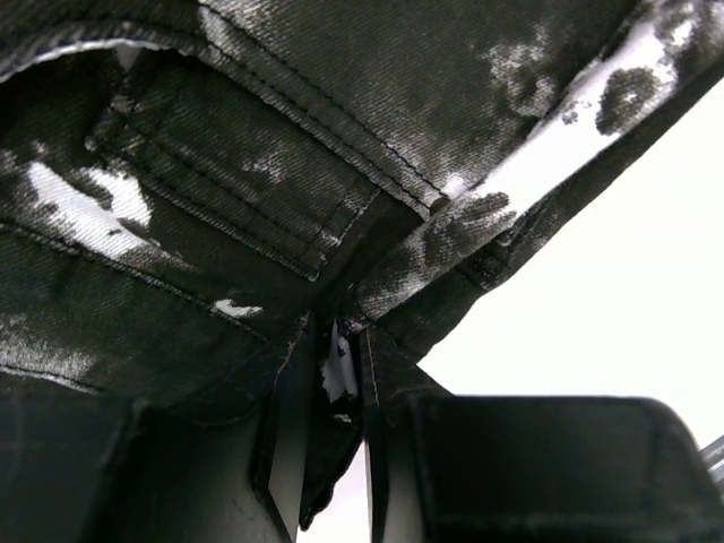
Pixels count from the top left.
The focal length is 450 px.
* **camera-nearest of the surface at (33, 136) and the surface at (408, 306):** The surface at (33, 136)
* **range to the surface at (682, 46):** 0.09 metres
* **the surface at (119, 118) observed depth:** 0.09 metres
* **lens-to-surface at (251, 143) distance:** 0.10 metres
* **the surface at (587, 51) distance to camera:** 0.10 metres
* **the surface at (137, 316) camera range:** 0.11 metres
